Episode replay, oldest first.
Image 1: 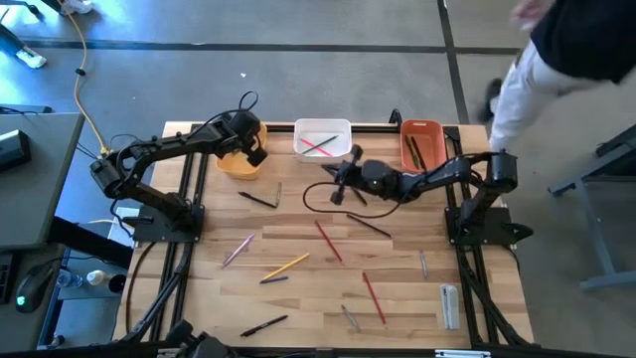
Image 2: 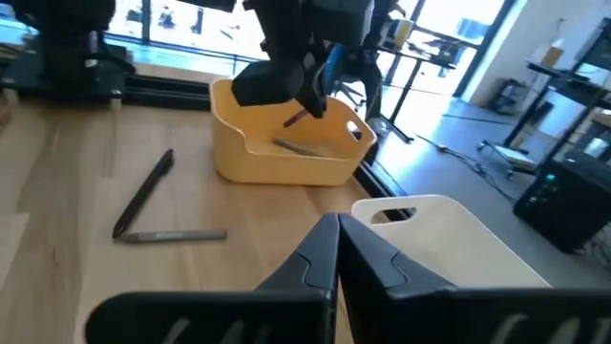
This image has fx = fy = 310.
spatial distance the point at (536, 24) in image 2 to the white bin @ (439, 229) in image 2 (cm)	578.4
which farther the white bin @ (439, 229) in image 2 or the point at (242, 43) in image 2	point at (242, 43) in image 2
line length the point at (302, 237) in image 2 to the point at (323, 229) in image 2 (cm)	24.2
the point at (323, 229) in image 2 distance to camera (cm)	8.9
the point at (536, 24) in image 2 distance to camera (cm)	456.5
